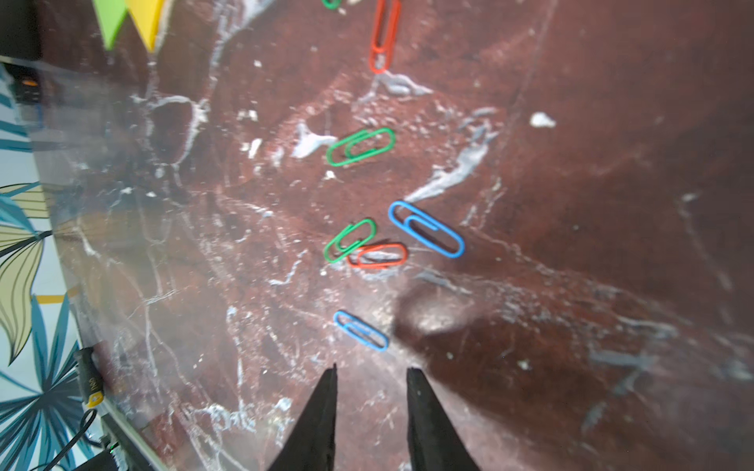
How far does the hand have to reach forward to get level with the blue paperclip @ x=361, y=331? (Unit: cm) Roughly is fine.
That'd be 2 centimeters.
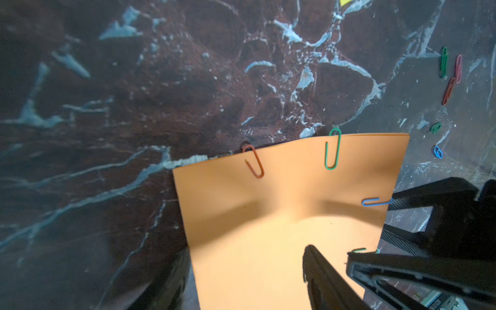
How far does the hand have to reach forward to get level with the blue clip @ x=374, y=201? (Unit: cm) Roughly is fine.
That'd be 5 centimeters.
